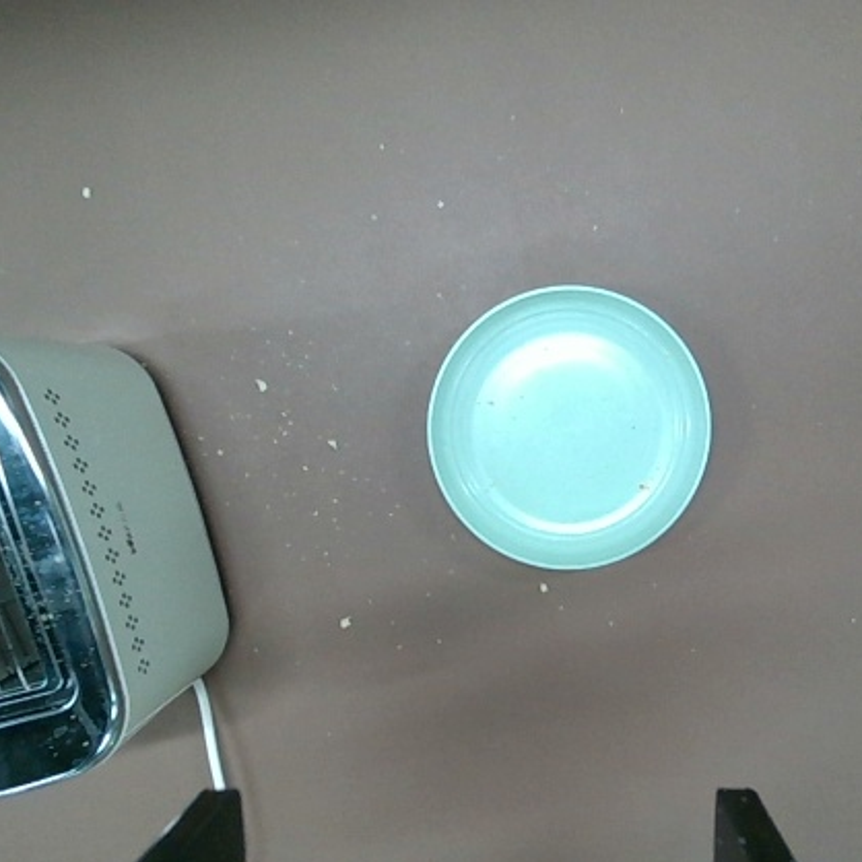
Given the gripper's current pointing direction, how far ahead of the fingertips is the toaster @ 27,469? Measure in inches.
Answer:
9.6 inches.
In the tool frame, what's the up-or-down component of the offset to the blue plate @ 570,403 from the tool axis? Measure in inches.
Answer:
Up: 3.9 inches.
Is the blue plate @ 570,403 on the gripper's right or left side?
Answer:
Right.
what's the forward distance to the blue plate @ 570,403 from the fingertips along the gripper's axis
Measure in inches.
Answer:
16.5 inches.
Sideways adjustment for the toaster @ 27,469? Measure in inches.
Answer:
Left: 9.7 inches.
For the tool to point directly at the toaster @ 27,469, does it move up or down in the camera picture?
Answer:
Up.
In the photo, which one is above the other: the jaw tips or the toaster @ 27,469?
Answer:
The toaster @ 27,469.
